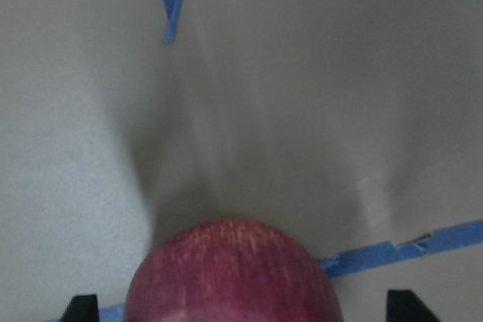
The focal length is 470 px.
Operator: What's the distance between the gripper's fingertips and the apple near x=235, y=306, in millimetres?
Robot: 36 millimetres
